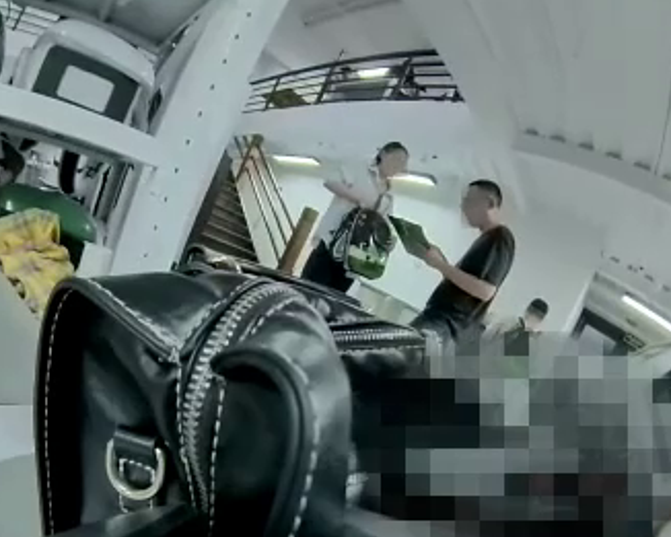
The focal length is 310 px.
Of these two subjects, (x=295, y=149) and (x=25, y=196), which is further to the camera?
(x=295, y=149)

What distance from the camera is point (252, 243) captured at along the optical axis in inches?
176.66

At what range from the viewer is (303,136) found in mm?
5353

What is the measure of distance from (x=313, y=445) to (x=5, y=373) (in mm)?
567

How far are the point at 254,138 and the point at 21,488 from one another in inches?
250.09

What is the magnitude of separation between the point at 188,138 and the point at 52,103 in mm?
257

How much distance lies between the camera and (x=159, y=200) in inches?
22.13

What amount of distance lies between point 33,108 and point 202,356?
23.29 inches

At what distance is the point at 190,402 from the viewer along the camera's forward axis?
8.1 centimetres

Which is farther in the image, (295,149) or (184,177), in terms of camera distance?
(295,149)

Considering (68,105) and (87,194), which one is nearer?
(68,105)

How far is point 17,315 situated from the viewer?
12.52 inches

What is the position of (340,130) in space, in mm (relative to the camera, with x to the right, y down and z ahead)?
(146, -2137, 5011)

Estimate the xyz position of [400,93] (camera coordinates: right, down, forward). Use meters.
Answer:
(0.966, -2.398, 4.406)

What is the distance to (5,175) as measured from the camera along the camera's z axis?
2.256ft

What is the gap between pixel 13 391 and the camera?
1.001 feet

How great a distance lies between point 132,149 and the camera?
497 millimetres

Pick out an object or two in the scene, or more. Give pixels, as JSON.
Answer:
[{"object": "bag", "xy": [136, 383]}]
